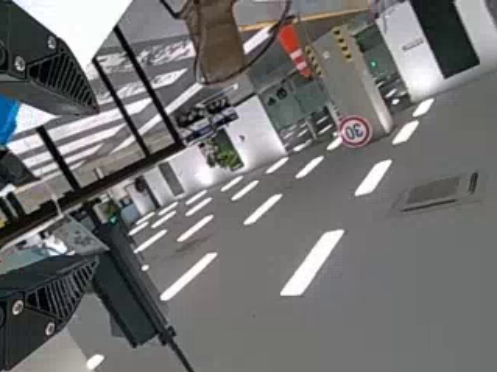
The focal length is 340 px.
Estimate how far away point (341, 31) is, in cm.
719.7
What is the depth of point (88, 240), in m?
1.53
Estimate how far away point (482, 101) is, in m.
6.04
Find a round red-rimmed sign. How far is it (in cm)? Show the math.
Position in the image: (356, 125)
Edges: (356, 115), (356, 147)
Size in the image = 147 − 115 = 32 px
Physical size ≈ 43.8 cm
Depth = focal length × physical size / size in the image = 340 × 43.8 / 32 = 465.4 cm
